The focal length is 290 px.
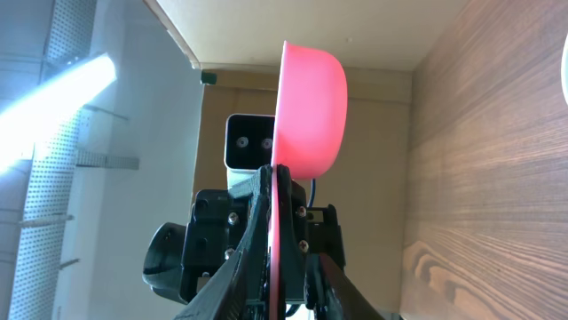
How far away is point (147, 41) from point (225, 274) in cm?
291.4

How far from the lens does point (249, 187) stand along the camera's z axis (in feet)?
0.47

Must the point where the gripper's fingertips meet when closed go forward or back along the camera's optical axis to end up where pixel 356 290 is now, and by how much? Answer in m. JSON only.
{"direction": "back", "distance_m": 0.028}

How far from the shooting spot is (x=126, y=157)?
2.49 m

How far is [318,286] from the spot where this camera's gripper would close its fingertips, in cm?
1.6

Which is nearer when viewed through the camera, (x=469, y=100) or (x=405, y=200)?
(x=469, y=100)

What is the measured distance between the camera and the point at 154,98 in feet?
8.16

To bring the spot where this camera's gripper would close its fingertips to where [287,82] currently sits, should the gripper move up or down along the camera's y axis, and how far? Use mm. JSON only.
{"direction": "up", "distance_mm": 71}

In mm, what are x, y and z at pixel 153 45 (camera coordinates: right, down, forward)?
(-1118, -1001, 2515)

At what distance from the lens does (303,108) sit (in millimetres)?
133

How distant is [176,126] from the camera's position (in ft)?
8.05

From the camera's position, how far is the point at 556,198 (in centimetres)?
36.2

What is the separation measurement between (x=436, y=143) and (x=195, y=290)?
0.73 m

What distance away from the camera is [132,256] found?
2.44 m

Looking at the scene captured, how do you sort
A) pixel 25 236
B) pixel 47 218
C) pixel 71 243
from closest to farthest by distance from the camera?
1. pixel 25 236
2. pixel 47 218
3. pixel 71 243

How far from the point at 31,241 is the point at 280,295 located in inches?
100.77

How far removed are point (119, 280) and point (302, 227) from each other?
9.341 feet

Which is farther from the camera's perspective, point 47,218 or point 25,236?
point 47,218

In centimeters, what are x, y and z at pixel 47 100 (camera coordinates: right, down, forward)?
(-134.7, -34.4, 164.2)

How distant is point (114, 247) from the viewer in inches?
96.75

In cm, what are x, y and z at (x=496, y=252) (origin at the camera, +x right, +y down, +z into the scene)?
(35.2, 15.1, 46.5)

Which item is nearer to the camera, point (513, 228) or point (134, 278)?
point (513, 228)

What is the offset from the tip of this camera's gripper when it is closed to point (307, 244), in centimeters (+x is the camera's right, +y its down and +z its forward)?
(1.5, 1.2, 6.4)

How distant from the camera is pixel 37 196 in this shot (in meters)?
1.93

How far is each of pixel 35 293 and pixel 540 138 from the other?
2.82 m

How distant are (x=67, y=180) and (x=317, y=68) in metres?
2.58

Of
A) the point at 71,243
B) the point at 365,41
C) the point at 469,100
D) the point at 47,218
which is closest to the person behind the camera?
the point at 469,100
